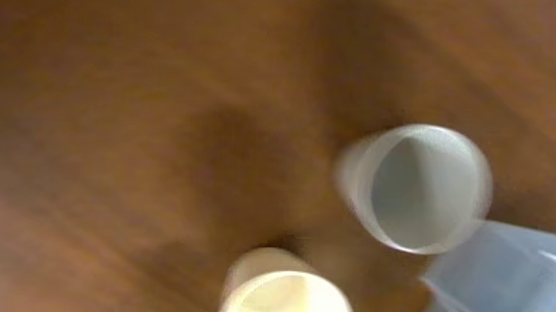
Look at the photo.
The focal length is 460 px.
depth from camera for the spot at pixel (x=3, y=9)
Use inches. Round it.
12 inches.
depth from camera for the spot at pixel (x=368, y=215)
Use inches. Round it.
11 inches.
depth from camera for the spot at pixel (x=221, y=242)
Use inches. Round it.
13 inches.
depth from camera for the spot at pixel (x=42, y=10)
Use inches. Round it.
12 inches.
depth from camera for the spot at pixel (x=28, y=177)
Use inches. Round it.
12 inches.
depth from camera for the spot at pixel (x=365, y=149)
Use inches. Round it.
12 inches.
